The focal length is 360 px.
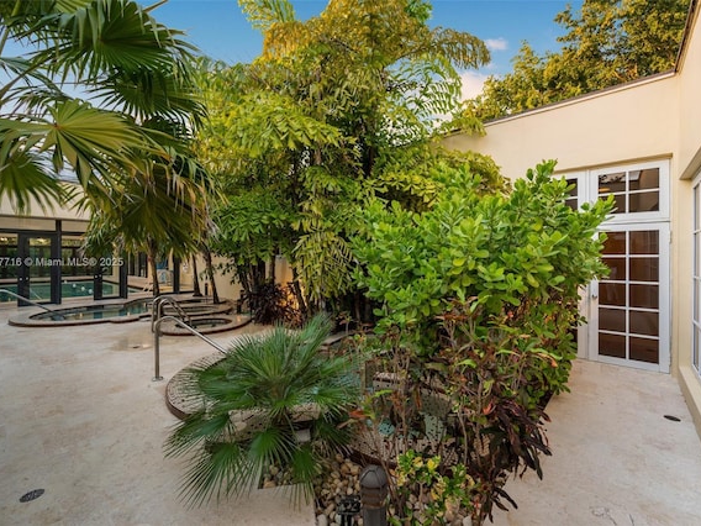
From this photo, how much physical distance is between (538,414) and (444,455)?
64 centimetres

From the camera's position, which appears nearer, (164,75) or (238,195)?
(164,75)

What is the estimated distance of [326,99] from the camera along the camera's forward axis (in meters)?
5.50

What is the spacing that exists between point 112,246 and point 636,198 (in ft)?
37.1

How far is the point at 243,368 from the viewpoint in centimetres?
285

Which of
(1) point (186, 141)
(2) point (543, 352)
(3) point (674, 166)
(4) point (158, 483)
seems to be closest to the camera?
(2) point (543, 352)

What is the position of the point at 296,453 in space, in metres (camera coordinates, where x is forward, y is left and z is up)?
(2.51, 0.37, -1.33)

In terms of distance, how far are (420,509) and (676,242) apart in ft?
17.5

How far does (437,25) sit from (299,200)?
3714 millimetres

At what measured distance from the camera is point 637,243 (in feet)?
17.4

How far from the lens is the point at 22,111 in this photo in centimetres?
279

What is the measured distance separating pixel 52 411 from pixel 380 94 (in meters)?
5.89

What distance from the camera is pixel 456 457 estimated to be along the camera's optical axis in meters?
2.20

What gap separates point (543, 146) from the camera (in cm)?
601

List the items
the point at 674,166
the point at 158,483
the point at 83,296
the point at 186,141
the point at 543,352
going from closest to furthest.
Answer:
the point at 543,352, the point at 158,483, the point at 186,141, the point at 674,166, the point at 83,296

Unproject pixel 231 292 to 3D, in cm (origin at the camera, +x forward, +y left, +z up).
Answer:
(1372, 450, -109)

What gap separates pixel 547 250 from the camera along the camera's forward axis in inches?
71.2

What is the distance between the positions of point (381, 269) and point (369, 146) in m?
4.59

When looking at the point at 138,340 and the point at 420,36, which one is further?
the point at 138,340

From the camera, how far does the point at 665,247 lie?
5.05m

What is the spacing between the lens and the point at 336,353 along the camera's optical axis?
10.4 feet

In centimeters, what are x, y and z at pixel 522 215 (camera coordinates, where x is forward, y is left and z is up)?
(213, -104, 29)

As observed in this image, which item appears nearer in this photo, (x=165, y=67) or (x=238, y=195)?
(x=165, y=67)
